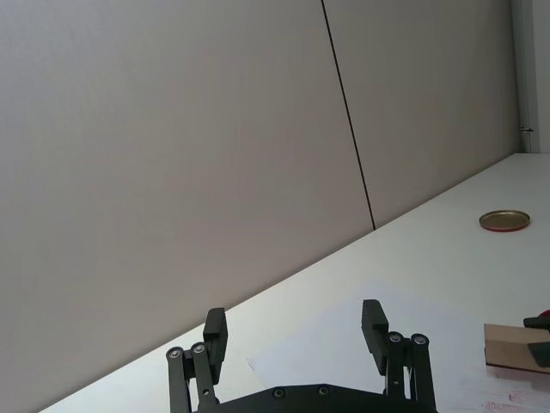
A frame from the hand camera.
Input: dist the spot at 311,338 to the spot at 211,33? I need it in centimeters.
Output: around 42.8 cm
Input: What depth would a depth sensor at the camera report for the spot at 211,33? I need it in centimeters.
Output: around 46.5 cm
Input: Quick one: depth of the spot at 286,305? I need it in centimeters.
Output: around 49.5 cm
